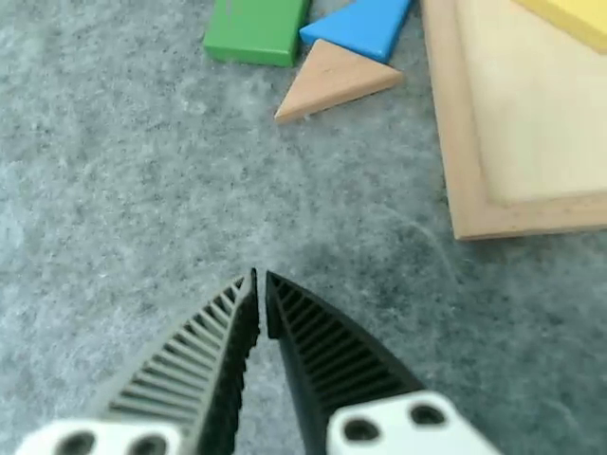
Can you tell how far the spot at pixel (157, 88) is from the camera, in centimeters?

10.4 cm.

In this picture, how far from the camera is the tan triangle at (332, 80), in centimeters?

9.7 cm.

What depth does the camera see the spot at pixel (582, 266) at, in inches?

3.4 in.

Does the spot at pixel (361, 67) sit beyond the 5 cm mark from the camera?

Yes.

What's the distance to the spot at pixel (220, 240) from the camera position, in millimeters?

97 mm.

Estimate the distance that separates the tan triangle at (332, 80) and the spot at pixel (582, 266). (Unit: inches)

2.5 in.

